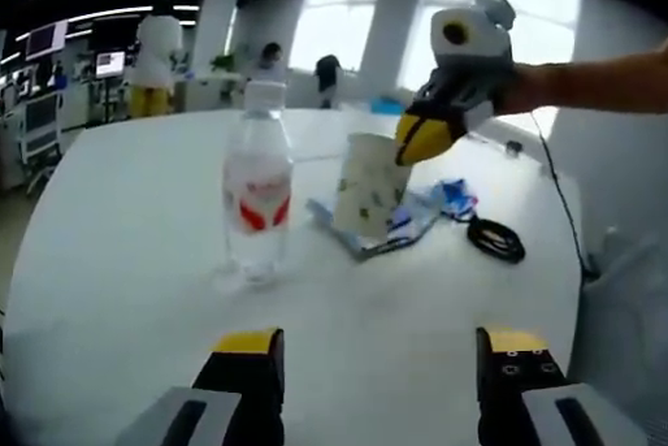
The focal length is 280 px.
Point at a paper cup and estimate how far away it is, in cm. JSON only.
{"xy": [373, 182], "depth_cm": 21.7}
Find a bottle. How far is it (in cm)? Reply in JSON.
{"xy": [257, 160], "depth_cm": 18.6}
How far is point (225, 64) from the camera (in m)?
2.748
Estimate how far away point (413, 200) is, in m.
0.470
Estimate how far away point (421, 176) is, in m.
0.643
